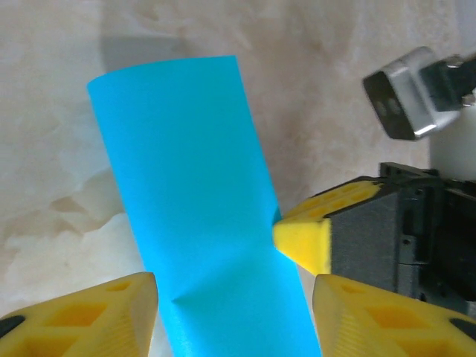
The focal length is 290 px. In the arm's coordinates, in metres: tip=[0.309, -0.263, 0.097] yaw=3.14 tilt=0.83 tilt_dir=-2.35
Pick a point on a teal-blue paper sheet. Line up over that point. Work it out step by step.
Teal-blue paper sheet: pixel (181, 137)
Spot straight below the gripper: (159, 260)
Error right in the image ≈ 0.006 m
Error up in the image ≈ 0.061 m
Image right, in the arm's axes = (cos(yaw), sin(yaw)) = (cos(3.14), sin(3.14)) = (-1.000, 0.002)
Image up, in the arm's axes = (-sin(yaw), cos(yaw)) = (-0.002, -1.000)
Move = error right * image right + error up * image up = 0.006 * (-1.000, 0.002) + 0.061 * (-0.002, -1.000) = (-0.006, -0.061) m
Goal = tip + move = (0.309, -0.263) + (-0.006, -0.061) = (0.303, -0.324) m
Distance to move = sqrt((-0.006)^2 + (-0.061)^2) = 0.061 m
Lined up already (within 0.02 m)? 0.061 >= 0.02, so no
